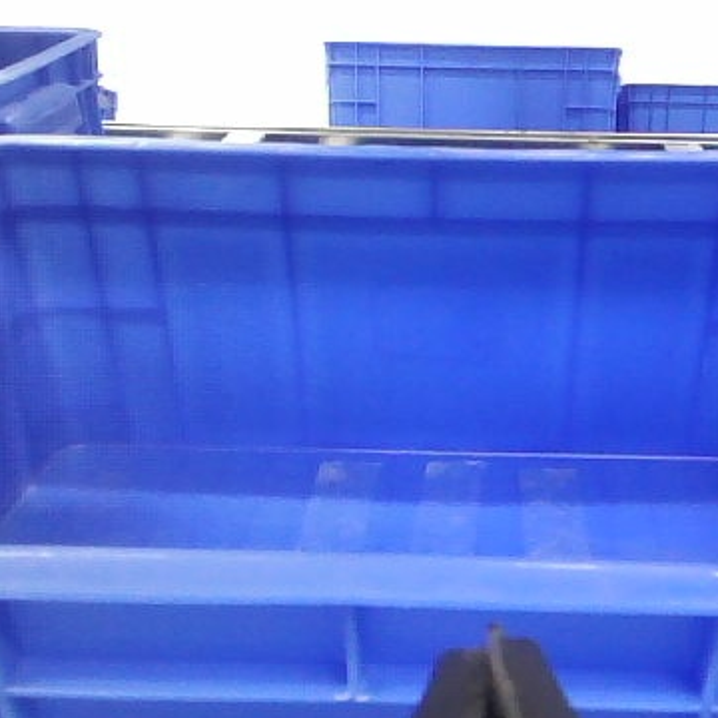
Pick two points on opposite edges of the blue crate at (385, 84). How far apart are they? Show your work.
Actual span ≈ 42.6 cm
Opposite edges: (327, 83), (618, 90)
Span in pixels = √((618 − 327)² + (90 − 83)²) = 291 px
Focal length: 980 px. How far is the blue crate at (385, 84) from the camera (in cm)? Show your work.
Distance from the camera = focal length × actual span / span in pixels = 980 × 42.6 / 291 = 143.5 cm
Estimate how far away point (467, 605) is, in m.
0.176
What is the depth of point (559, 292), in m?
0.473
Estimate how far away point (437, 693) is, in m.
0.099
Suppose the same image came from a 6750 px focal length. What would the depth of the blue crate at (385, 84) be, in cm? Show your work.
Distance from the camera = focal length × actual span / span in pixels = 6750 × 42.6 / 291 = 988.1 cm
